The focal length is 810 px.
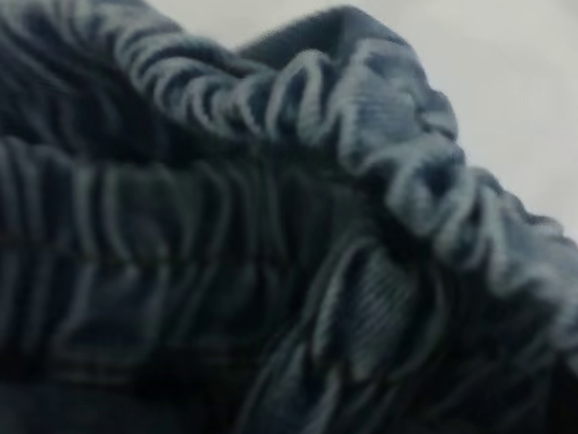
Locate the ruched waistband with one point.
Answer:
(338, 136)

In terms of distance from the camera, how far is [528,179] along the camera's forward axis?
341 mm

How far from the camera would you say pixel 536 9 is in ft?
1.23

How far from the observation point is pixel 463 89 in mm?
338

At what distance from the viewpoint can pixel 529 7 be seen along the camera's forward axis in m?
0.37

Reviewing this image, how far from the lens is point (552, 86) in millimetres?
364

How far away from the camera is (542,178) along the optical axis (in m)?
0.34
